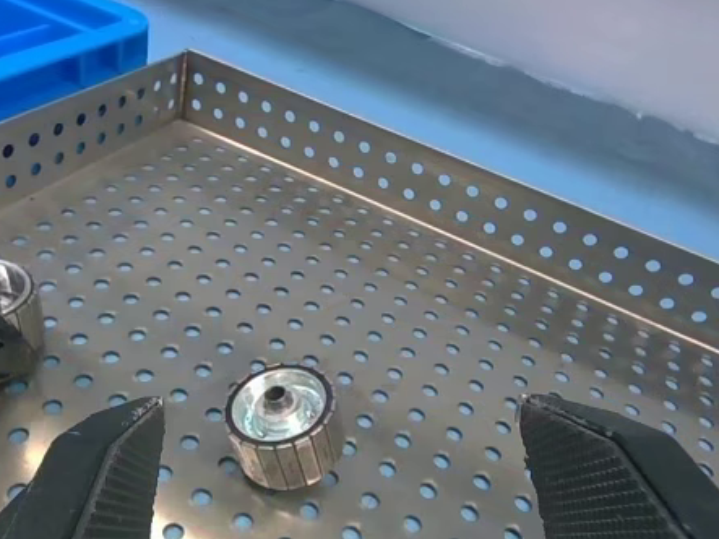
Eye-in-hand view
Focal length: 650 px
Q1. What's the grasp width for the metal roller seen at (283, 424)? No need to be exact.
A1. 3 centimetres

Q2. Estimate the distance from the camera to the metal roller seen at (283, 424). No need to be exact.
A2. 20 centimetres

